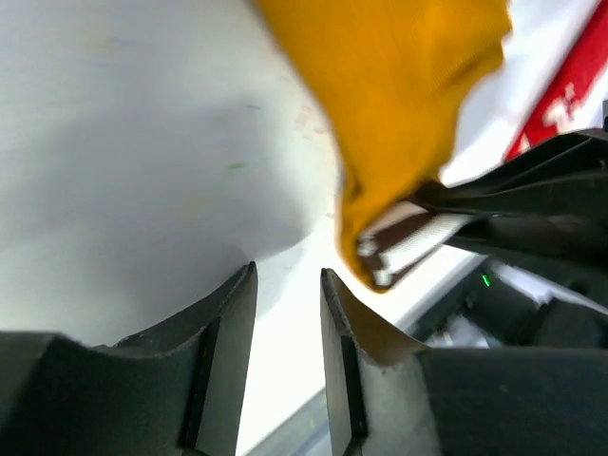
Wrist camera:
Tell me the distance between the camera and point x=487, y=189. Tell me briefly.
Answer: About 17.0 cm from the camera.
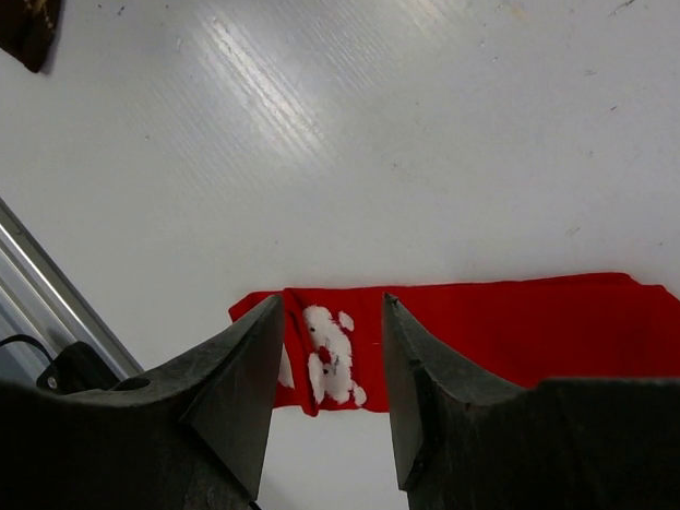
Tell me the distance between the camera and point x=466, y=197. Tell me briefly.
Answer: About 22.5 cm from the camera.
